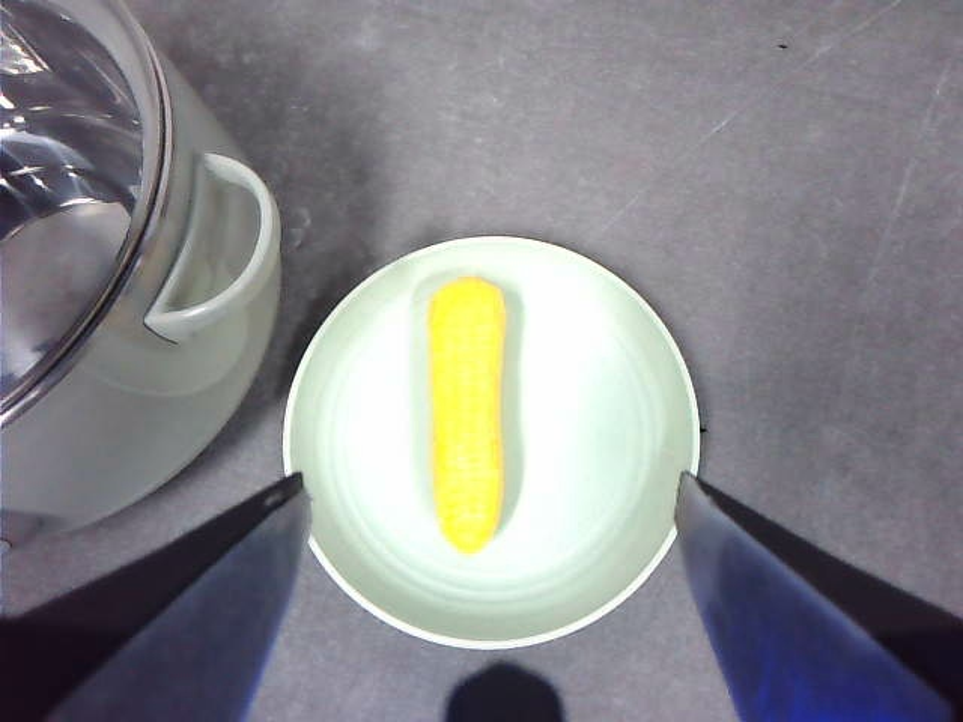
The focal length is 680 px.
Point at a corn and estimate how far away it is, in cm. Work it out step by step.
Location: (465, 415)
Opposite edges: (467, 277), (467, 554)
Size in the image = 554 - 277 = 277 px
Actual size ≈ 13.4 cm
Distance = focal length * actual size / size in the image = 680 * 13.4 / 277 = 32.9 cm
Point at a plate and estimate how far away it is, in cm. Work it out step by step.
Location: (602, 378)
Opposite edges: (430, 246), (557, 637)
Size in the image = sqrt((557 - 430)^2 + (637 - 246)^2) = 411 px
Actual size ≈ 20.1 cm
Distance = focal length * actual size / size in the image = 680 * 20.1 / 411 = 33.3 cm
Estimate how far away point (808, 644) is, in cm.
8.9
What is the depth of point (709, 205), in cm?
38.6
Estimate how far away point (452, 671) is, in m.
0.32
